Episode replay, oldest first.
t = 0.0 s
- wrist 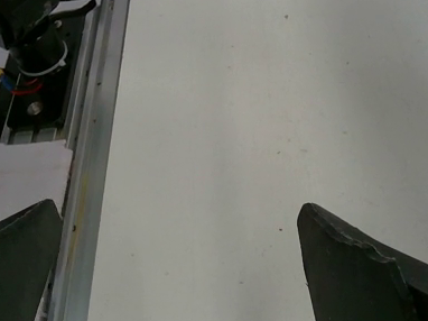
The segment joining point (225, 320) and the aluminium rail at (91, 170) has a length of 8 in.
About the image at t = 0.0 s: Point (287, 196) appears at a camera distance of 16 in.
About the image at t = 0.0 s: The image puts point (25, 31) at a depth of 18 in.
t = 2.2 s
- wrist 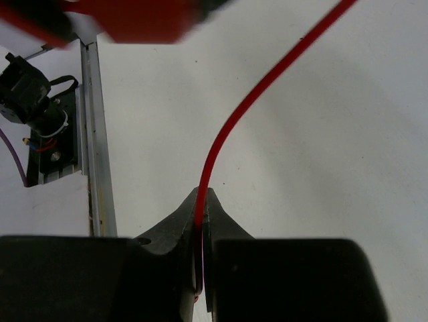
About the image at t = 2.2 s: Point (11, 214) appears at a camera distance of 17 in.
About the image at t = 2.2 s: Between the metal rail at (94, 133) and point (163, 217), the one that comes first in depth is point (163, 217).
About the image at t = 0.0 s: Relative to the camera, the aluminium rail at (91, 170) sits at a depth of 18 in.
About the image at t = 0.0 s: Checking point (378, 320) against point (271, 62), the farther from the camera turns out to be point (271, 62).
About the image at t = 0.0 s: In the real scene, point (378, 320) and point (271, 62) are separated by 17 in, point to point.
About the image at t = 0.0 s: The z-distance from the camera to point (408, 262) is 4 in.
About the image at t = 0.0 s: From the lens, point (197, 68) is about 20 in away.
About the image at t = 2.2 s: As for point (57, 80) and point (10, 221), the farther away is point (57, 80).
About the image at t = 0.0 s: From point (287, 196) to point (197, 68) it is 8 in.
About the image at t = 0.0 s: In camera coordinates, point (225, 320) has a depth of 14 in.
